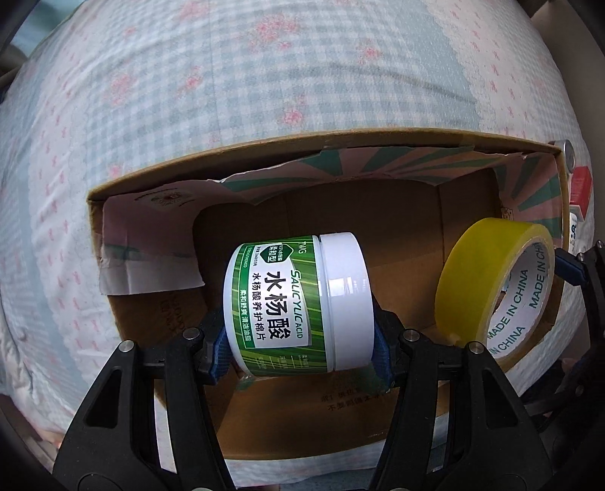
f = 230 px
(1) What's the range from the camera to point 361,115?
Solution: 16.8 centimetres.
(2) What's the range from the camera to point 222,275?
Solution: 17.0 centimetres.
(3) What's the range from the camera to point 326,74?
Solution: 16.2 centimetres.
